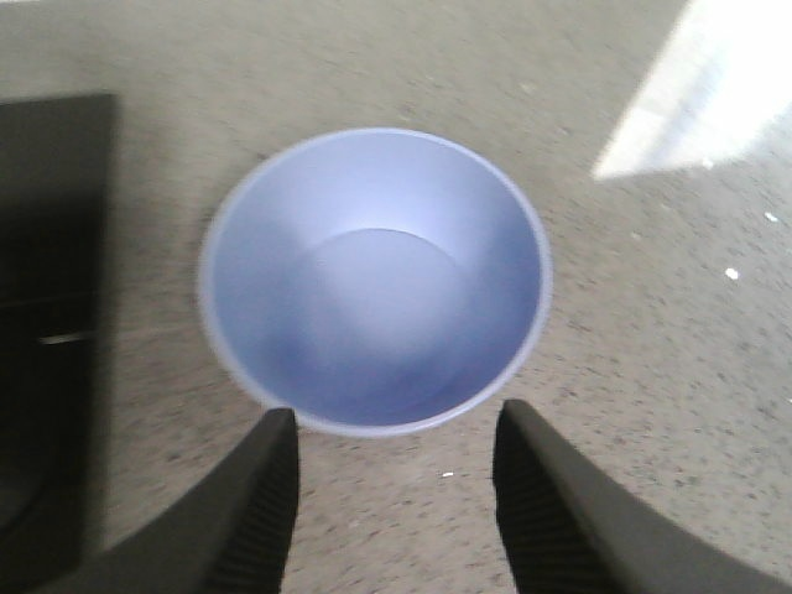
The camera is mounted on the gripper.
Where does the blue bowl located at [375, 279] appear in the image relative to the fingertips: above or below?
Above.
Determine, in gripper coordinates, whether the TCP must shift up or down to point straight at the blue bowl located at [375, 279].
Down.
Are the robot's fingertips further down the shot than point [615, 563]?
No.
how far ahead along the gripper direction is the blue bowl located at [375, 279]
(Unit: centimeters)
21 cm.
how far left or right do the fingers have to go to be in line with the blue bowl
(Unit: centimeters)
Left: 1 cm.
